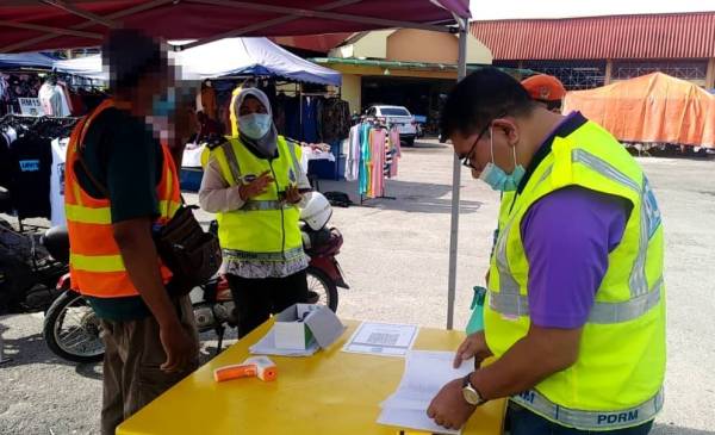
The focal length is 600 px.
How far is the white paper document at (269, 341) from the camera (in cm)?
237.3
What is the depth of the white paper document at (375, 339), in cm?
252.9
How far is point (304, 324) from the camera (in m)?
2.401
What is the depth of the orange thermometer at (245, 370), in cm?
210.2
